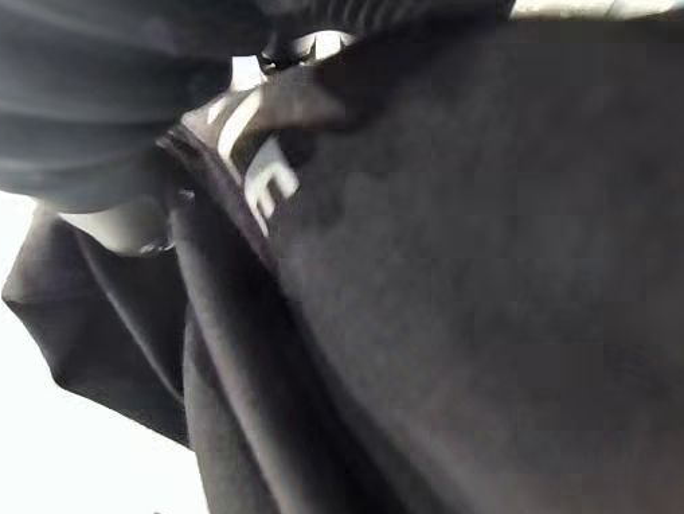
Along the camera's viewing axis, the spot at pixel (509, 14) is 6.1 cm out.
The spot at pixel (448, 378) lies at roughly 6.6 cm from the camera.
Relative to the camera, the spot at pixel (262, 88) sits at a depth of 8.1 cm.
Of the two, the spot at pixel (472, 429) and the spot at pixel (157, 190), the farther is the spot at pixel (157, 190).
